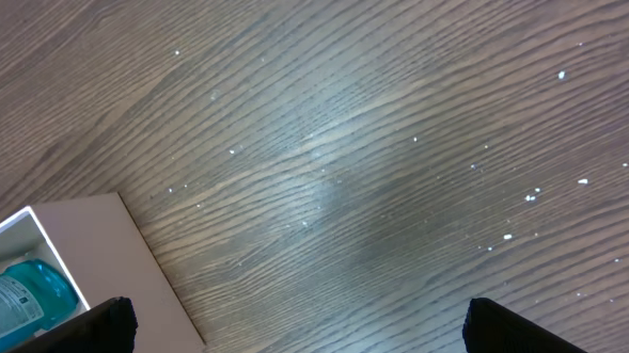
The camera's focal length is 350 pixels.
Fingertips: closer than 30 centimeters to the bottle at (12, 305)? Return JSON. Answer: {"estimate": false}
